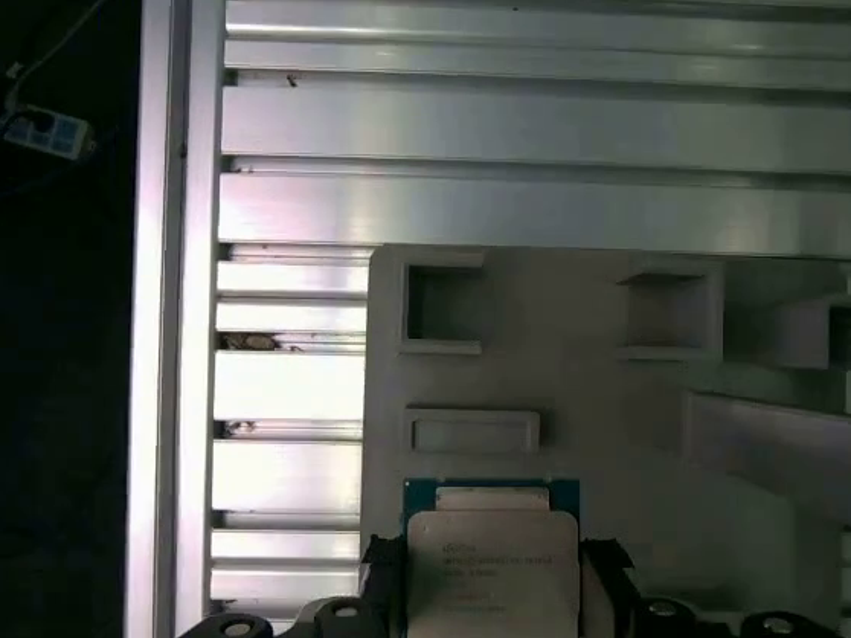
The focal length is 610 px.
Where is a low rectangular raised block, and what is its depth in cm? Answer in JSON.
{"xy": [473, 432], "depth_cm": 25.3}
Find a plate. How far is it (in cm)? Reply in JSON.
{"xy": [578, 432], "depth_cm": 26.7}
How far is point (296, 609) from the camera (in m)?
0.269
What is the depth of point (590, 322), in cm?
26.8
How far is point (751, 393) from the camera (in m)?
0.271
